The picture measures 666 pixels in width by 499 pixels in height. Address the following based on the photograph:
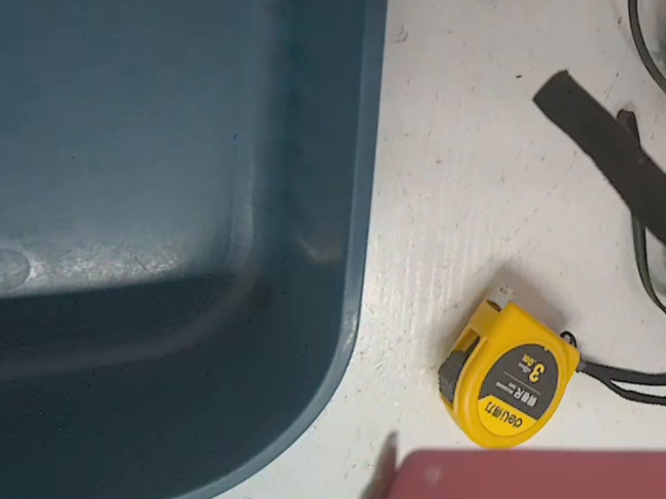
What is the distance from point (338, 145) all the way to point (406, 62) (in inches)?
2.48

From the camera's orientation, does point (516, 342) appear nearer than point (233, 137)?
No

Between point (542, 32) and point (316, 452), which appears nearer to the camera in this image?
point (542, 32)

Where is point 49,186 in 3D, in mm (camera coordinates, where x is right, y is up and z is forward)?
(-79, 20, 249)

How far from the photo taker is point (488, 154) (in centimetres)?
30.1

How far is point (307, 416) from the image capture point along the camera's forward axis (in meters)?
0.233

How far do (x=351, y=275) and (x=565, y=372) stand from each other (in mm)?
143

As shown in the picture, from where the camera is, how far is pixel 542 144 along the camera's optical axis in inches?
11.99

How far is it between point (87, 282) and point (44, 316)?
14 mm

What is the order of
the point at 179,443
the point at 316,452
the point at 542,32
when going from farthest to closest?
the point at 316,452 → the point at 542,32 → the point at 179,443

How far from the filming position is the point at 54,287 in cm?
26.0

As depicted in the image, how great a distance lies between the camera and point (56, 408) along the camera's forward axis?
0.250m

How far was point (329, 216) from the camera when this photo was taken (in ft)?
0.782

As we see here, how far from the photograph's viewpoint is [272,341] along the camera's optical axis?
254 mm

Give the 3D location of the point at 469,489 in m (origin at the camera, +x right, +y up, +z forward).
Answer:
(0.019, -0.030, 0.097)

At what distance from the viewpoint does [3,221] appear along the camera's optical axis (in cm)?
25.0

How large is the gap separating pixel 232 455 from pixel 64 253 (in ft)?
0.262

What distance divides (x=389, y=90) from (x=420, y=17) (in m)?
0.030

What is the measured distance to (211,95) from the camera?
24.9 centimetres

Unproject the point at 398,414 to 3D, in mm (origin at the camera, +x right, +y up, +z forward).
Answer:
(33, -71, 339)

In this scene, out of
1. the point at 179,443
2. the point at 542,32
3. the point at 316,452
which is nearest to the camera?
the point at 179,443

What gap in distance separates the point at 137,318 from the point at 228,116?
68 millimetres
